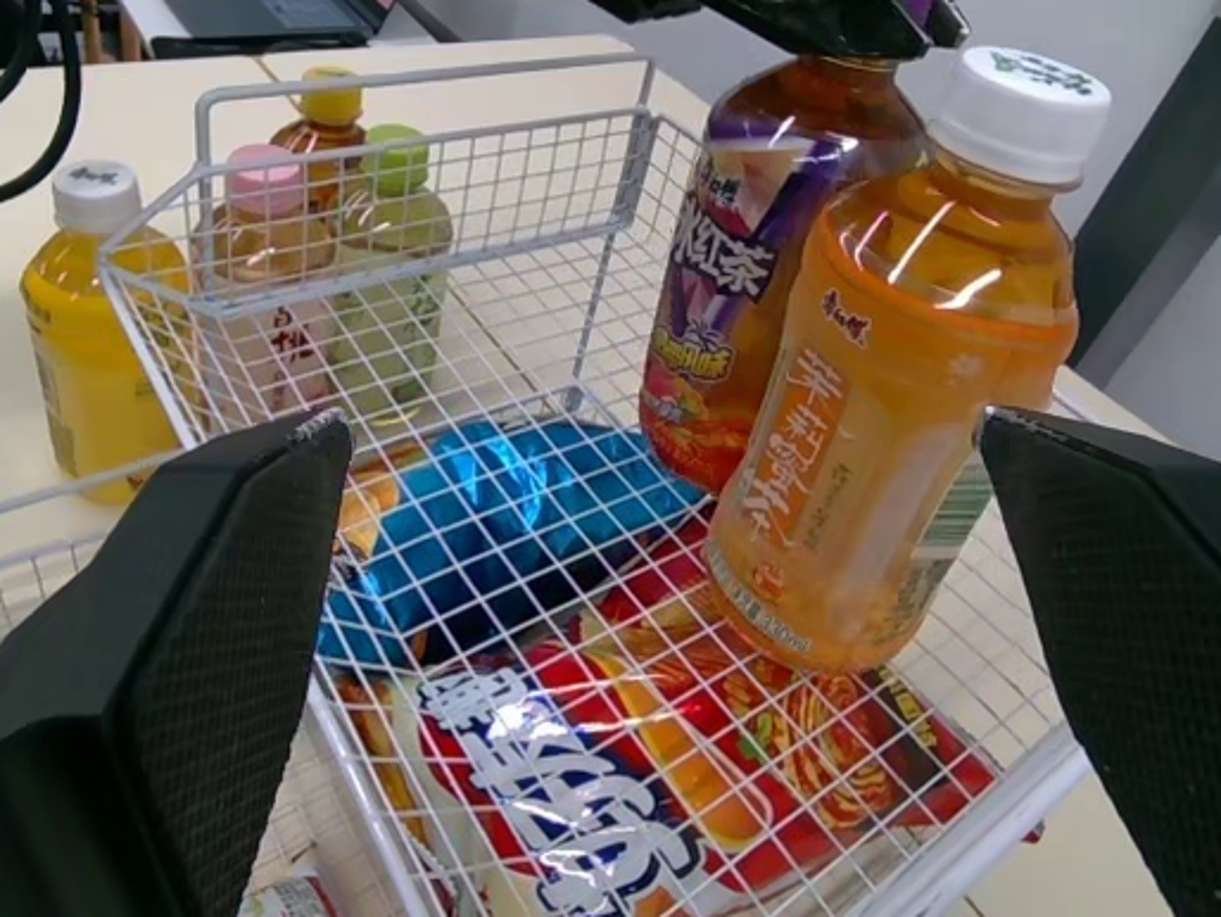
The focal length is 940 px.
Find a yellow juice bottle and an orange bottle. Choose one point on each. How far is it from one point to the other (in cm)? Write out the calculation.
Yellow juice bottle: at (77, 345), depth ≈ 37.2 cm
Orange bottle: at (932, 312), depth ≈ 18.5 cm
Offset in the image plane ≈ 27.6 cm
Depth offset = 37.2 - 18.5 = 18.7 cm
Distance = sqrt(offset in the image plane^2 + depth offset^2) = sqrt(27.6^2 + 18.7^2) = 33.3 cm
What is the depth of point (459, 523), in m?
0.364
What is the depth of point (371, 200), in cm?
42.6
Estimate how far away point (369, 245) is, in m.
0.424
